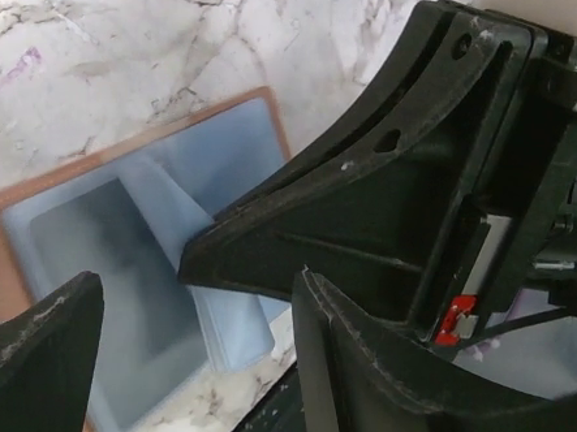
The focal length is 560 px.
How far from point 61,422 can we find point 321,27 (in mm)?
256

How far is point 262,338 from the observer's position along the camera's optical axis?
22.6 cm

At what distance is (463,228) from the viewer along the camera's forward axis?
0.176 metres

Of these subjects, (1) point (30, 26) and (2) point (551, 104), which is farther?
(1) point (30, 26)

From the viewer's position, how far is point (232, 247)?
0.604 feet

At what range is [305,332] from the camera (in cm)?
13.0

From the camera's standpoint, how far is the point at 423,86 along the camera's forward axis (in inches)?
6.78

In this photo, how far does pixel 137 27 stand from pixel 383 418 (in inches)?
7.40

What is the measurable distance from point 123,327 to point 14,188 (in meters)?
0.068

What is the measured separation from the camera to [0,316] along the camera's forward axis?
17.9 cm

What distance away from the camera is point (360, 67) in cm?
34.1

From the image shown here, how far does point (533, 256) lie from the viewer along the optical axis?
0.582 ft

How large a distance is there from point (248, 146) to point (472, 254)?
122mm

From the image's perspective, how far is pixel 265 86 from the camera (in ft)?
0.906

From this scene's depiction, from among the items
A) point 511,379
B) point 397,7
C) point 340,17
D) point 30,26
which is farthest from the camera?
point 511,379

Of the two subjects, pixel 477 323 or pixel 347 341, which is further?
pixel 477 323

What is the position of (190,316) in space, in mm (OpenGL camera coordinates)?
(-43, -44, -243)

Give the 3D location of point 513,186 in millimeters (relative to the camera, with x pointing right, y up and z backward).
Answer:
(66, 9, -174)

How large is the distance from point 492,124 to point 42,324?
131 millimetres

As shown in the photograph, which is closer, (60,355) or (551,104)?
(60,355)

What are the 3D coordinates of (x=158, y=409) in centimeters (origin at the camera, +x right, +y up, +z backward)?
(-5.6, -8.3, -23.6)

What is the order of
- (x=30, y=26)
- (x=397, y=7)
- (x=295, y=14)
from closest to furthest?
(x=30, y=26) < (x=295, y=14) < (x=397, y=7)

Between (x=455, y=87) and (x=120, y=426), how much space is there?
174 mm
